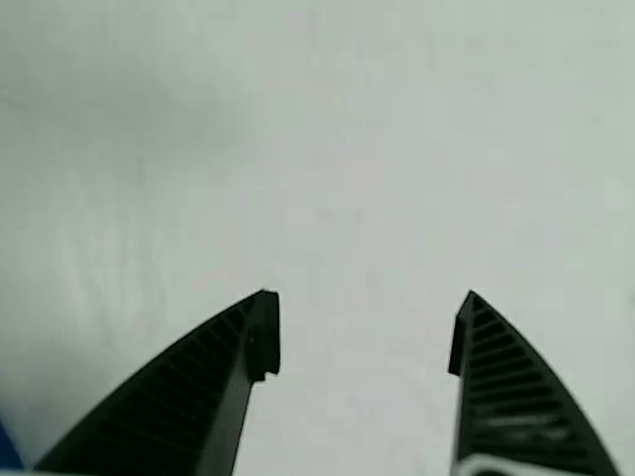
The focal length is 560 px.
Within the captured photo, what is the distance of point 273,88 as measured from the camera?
0.200 m

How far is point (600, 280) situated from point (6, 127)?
228 millimetres

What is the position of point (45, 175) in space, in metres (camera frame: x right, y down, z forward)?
(-0.101, -0.023, 0.206)

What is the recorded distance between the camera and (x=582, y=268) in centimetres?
21.4

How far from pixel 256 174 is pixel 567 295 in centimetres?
12.6

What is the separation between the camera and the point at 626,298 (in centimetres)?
21.6

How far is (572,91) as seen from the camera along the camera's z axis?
20.2cm

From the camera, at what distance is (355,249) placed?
21.2 cm

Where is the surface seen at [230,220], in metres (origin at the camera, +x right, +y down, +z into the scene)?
(-0.033, -0.007, 0.210)

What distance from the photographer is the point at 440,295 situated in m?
0.216

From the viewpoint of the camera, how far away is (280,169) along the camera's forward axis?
20.6 centimetres

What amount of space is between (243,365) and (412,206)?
11.5 cm

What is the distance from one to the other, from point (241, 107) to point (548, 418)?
0.149 metres

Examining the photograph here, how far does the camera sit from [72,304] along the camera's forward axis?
0.215 metres

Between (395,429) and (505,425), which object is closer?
(505,425)

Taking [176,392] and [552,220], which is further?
[552,220]

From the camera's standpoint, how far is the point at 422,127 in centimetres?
20.3

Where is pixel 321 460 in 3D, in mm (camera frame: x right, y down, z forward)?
(2, 90, 229)

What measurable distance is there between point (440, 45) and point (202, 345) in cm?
14.2

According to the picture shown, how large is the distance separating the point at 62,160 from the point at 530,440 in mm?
183

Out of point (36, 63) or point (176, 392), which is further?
point (36, 63)
